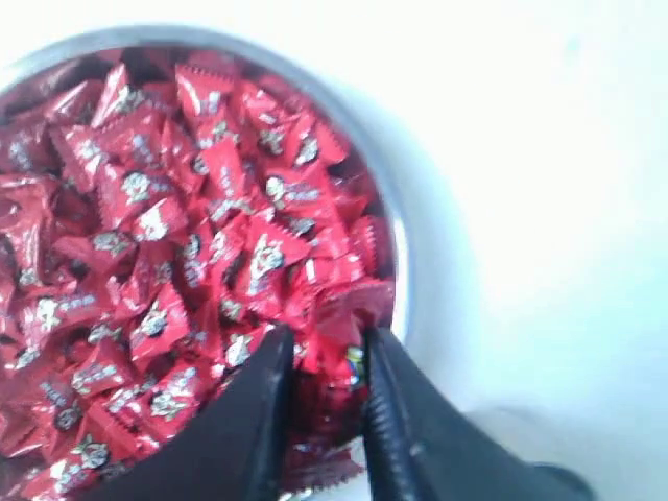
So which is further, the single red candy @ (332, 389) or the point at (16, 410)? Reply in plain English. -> The point at (16, 410).
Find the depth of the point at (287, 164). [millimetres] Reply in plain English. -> 250 mm or so.
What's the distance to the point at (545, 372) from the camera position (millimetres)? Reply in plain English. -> 284 mm from the camera.
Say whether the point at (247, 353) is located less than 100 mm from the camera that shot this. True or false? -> False.
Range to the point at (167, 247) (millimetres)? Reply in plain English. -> 245 mm or so.
